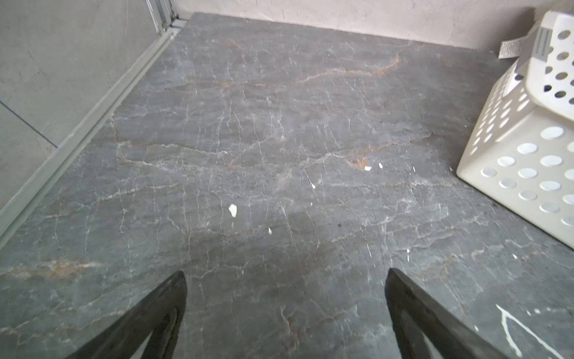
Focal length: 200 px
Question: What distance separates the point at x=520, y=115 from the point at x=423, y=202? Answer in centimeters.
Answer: 8.7 cm

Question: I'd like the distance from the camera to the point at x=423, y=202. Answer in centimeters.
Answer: 17.8 cm

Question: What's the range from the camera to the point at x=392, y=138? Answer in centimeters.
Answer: 21.7 cm

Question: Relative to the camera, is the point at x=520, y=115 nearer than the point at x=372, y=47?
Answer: Yes

